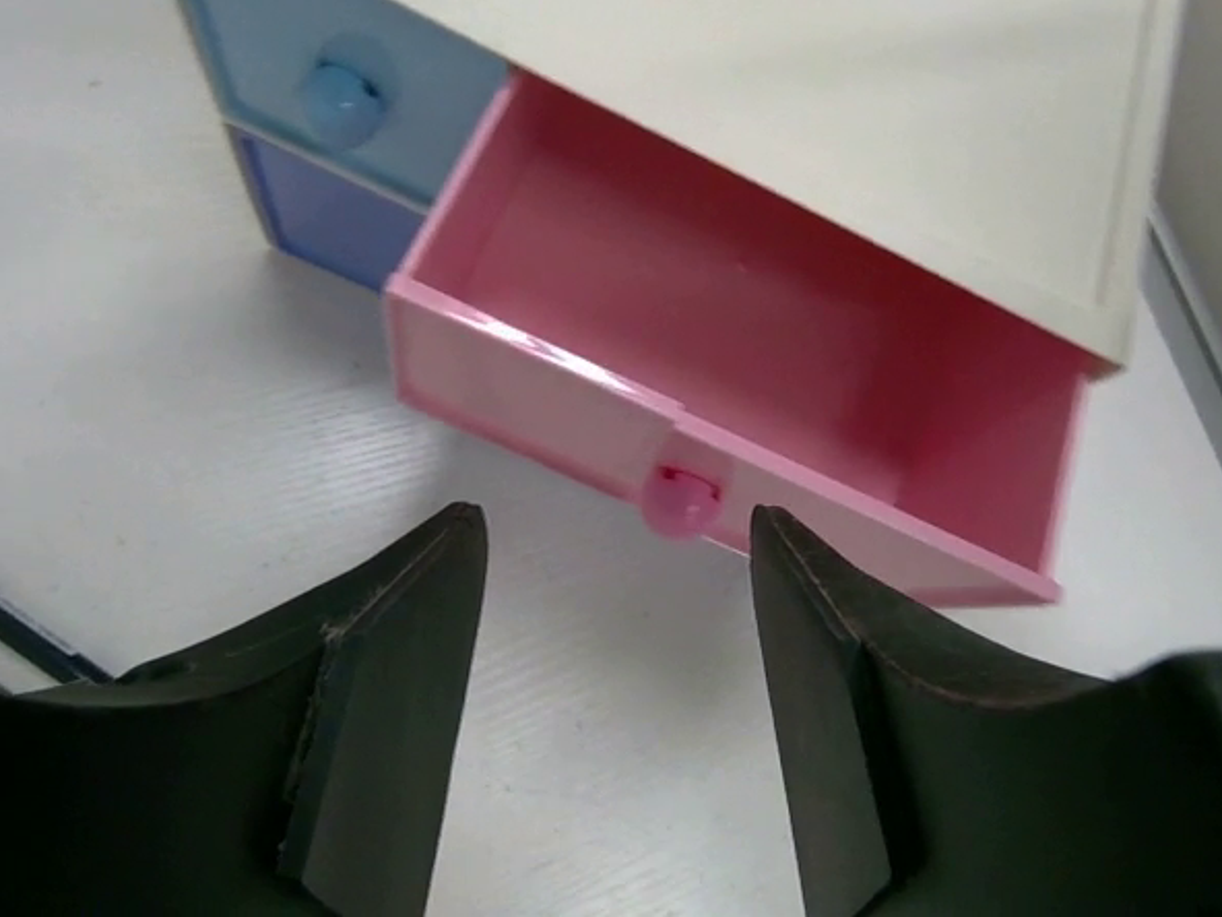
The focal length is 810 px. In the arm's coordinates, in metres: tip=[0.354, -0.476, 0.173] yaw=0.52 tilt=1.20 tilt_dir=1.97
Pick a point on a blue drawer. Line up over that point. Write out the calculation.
Blue drawer: at (323, 50)
Going straight down, the gripper lands at: (506, 597)
Gap right in the picture ≈ -0.065 m
Gap up in the picture ≈ 0.106 m
Picture right, in the arm's axes = (cos(yaw), sin(yaw)) = (cos(0.52), sin(0.52)) = (0.868, 0.497)
Picture up, in the arm's axes = (-sin(yaw), cos(yaw)) = (-0.497, 0.868)
Move = gap right × picture right + gap up × picture up = -0.065 × (0.868, 0.497) + 0.106 × (-0.497, 0.868) = (-0.109, 0.060) m
Target = tip + move = (0.354, -0.476) + (-0.109, 0.060) = (0.245, -0.416) m
Length of the move = √((-0.109)² + 0.060²) = 0.124 m
Lined up to begin with (within 0.02 m)? 0.124 ≥ 0.02, so no
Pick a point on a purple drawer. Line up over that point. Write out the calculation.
Purple drawer: at (312, 232)
Going straight down, the gripper lands at: (506, 597)
Gap right in the picture ≈ -0.076 m
Gap up in the picture ≈ 0.117 m
Picture right, in the arm's axes = (cos(yaw), sin(yaw)) = (cos(0.52), sin(0.52)) = (0.868, 0.497)
Picture up, in the arm's axes = (-sin(yaw), cos(yaw)) = (-0.497, 0.868)
Move = gap right × picture right + gap up × picture up = -0.076 × (0.868, 0.497) + 0.117 × (-0.497, 0.868) = (-0.124, 0.064) m
Target = tip + move = (0.354, -0.476) + (-0.124, 0.064) = (0.230, -0.412) m
Length of the move = √((-0.124)² + 0.064²) = 0.140 m
Lined up to begin with (within 0.02 m)? 0.140 ≥ 0.02, so no
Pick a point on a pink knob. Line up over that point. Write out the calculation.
Pink knob: at (680, 500)
Going straight down, the gripper lands at: (506, 597)
Gap right in the picture ≈ 0.023 m
Gap up in the picture ≈ 0.011 m
Picture right, in the arm's axes = (cos(yaw), sin(yaw)) = (cos(0.52), sin(0.52)) = (0.868, 0.497)
Picture up, in the arm's axes = (-sin(yaw), cos(yaw)) = (-0.497, 0.868)
Move = gap right × picture right + gap up × picture up = 0.023 × (0.868, 0.497) + 0.011 × (-0.497, 0.868) = (0.014, 0.021) m
Target = tip + move = (0.354, -0.476) + (0.014, 0.021) = (0.368, -0.455) m
Length of the move = √(0.014² + 0.021²) = 0.025 m
Lined up to begin with (within 0.02 m)? 0.025 ≥ 0.02, so no
